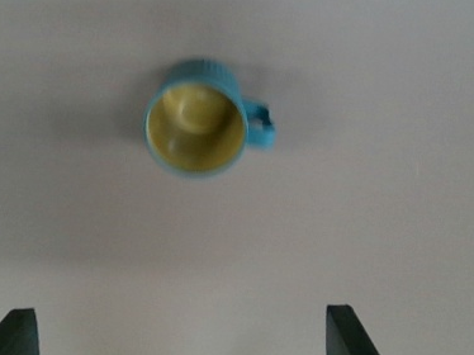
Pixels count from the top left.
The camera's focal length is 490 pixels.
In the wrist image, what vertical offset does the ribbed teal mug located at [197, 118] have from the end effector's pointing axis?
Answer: Up 1.6 inches.
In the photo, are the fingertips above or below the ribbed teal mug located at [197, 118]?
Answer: Below.
